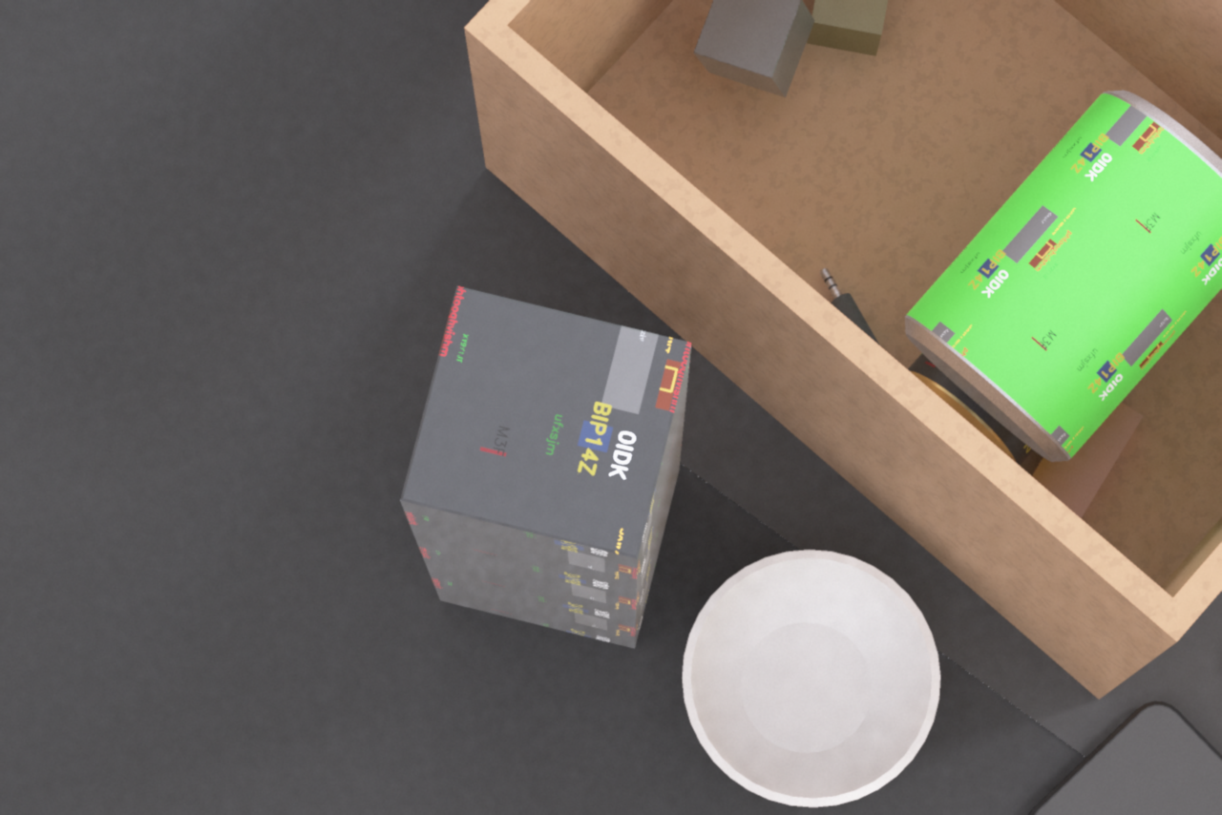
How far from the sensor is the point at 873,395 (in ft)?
3.46

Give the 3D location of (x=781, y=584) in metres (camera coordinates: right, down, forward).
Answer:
(0.061, 0.064, 1.177)

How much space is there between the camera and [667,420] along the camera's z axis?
0.98 metres

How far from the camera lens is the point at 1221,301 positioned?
1.21 metres

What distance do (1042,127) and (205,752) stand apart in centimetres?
38.6

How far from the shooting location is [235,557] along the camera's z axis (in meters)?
1.20

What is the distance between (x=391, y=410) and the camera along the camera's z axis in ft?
3.96

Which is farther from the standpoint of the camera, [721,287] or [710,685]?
[710,685]

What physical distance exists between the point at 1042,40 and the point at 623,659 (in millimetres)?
282

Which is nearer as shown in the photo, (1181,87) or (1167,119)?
(1167,119)

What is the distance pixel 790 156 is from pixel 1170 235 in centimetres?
19.1

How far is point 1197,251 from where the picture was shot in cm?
108.1

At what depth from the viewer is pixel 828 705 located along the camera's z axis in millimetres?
1182

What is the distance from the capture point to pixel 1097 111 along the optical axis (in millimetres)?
1099

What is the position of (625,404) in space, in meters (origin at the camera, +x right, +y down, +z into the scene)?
(0.004, -0.001, 0.981)

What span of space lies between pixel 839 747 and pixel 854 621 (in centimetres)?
4.6
